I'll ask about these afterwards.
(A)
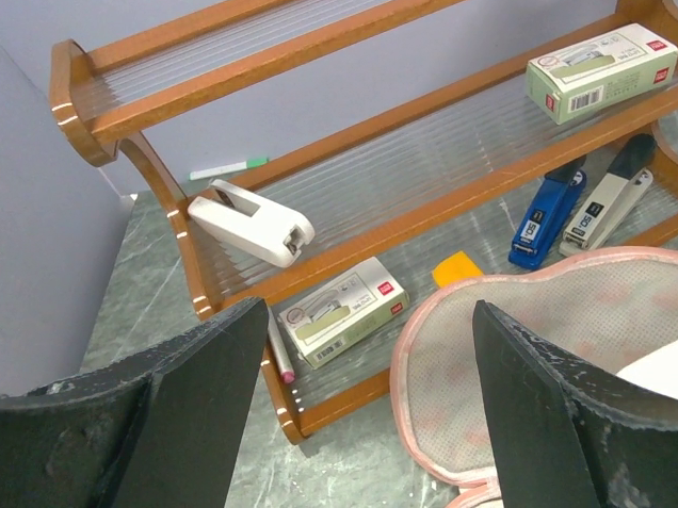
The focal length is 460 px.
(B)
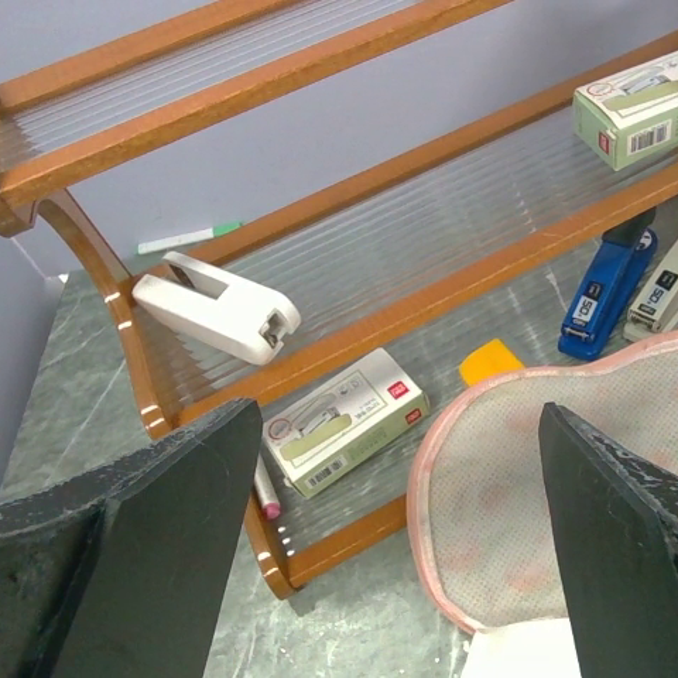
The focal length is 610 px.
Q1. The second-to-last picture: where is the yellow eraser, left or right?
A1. right

